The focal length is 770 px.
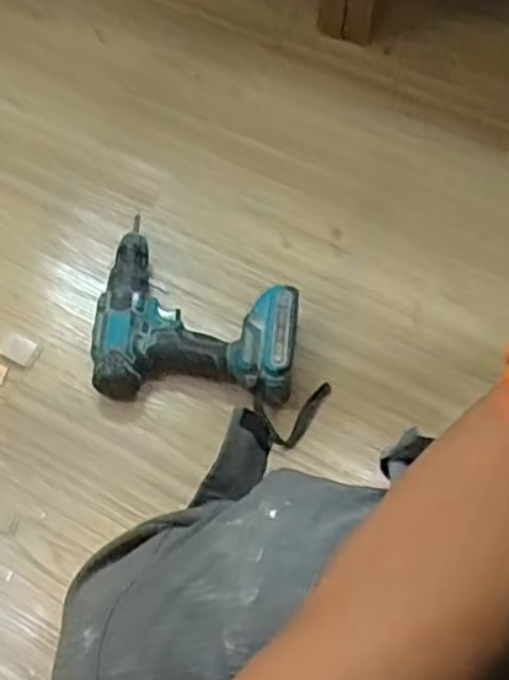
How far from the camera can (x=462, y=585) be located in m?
0.271

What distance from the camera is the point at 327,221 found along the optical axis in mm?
928

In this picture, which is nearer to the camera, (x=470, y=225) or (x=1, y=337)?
(x=1, y=337)

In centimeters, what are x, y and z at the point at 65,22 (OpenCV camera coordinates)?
(-25.9, -43.0, 108.7)

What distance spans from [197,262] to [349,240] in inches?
6.95

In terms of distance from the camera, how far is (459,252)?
919 mm

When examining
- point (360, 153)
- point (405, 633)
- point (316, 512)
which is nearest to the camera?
point (405, 633)

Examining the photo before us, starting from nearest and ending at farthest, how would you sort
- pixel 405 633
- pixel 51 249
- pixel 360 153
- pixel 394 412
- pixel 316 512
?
1. pixel 405 633
2. pixel 316 512
3. pixel 394 412
4. pixel 51 249
5. pixel 360 153

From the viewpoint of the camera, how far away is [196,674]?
32.9 centimetres

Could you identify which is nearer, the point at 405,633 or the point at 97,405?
the point at 405,633

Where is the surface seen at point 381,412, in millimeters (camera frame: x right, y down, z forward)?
(133, 77, 822)

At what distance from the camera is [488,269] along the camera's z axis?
916 mm

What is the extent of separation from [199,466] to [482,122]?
550mm

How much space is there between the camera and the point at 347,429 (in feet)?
2.653

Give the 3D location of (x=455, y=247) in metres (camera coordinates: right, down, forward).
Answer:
(0.228, -0.103, 0.921)

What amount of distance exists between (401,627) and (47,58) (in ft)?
3.216

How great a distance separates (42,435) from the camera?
796 mm

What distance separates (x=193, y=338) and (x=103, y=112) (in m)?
0.391

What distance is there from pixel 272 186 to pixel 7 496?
48.5 centimetres

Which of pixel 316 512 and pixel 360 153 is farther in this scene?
pixel 360 153

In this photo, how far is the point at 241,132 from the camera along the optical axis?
41.57 inches

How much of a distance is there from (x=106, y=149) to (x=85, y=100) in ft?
0.345

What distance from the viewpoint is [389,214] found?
945 mm
